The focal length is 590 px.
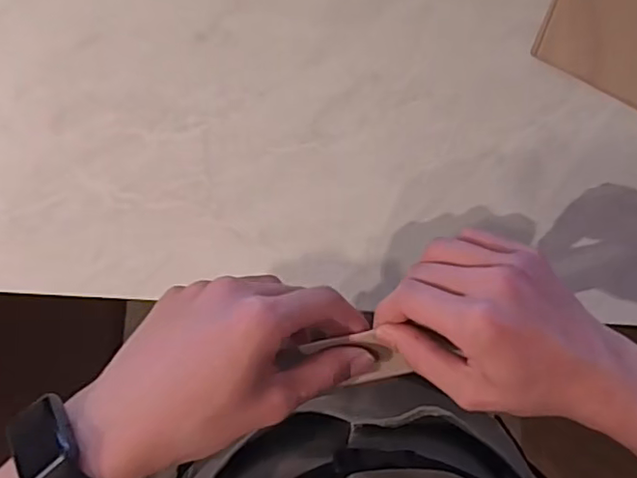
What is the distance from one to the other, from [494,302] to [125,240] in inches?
13.81

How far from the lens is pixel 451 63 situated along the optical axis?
54.2 cm

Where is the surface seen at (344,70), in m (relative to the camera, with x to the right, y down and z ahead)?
(0.029, -0.154, 0.546)

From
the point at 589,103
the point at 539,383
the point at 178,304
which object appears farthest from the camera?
the point at 589,103

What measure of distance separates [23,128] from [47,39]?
0.079 metres

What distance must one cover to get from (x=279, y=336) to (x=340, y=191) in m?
0.251

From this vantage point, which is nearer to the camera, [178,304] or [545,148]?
[178,304]

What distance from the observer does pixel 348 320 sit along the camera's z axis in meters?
0.337

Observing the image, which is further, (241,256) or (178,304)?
(241,256)

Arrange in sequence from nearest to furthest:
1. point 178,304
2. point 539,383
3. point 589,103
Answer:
point 539,383, point 178,304, point 589,103

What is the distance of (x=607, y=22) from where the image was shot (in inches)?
20.77

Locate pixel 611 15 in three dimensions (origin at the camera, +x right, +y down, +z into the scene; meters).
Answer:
(0.283, -0.214, 0.528)

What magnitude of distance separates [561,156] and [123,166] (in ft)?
1.297

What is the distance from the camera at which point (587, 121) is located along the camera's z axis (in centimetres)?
52.7

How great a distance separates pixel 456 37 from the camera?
54.5cm

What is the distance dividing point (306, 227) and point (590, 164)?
0.908 ft

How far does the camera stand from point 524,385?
29.1 centimetres

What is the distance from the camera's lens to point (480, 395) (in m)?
0.304

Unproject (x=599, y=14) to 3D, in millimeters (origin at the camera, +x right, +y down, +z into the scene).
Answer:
(272, -215, 529)

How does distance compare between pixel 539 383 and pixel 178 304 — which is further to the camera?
pixel 178 304

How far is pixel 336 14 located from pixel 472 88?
0.469 feet

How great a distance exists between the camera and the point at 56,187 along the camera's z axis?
1.782 feet

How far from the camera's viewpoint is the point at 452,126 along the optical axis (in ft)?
1.755
